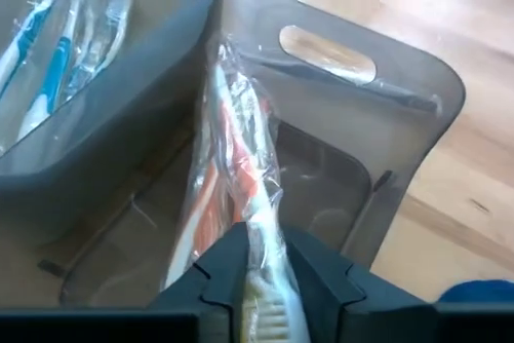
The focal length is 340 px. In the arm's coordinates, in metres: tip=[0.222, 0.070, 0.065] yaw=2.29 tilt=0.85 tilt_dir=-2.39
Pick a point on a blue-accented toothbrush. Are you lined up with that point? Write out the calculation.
Blue-accented toothbrush: at (1, 73)
Where the gripper would land if it went straight down: (271, 239)
Error right in the picture ≈ -0.136 m
Error up in the picture ≈ 0.097 m
Picture right, in the arm's axes = (cos(yaw), sin(yaw)) = (cos(2.29), sin(2.29)) = (-0.659, 0.752)
Picture up, in the arm's axes = (-sin(yaw), cos(yaw)) = (-0.752, -0.659)
Move = error right × picture right + error up × picture up = -0.136 × (-0.659, 0.752) + 0.097 × (-0.752, -0.659) = (0.017, -0.166) m
Target = tip + move = (0.222, 0.070) + (0.017, -0.166) = (0.239, -0.096) m
Length of the move = √(0.017² + (-0.166)²) = 0.167 m
Lined up (within 0.02 m)? 0.167 ≥ 0.02, so no
